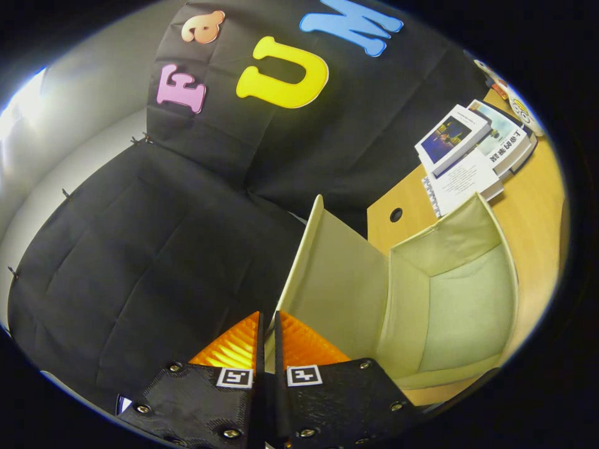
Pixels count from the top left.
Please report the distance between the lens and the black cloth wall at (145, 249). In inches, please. 23.9 in
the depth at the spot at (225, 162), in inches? 36.3 in
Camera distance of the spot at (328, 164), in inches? 31.8 in
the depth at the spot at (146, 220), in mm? 665 mm
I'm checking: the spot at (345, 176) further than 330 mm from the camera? yep
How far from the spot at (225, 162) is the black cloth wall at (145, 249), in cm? 60.1 cm
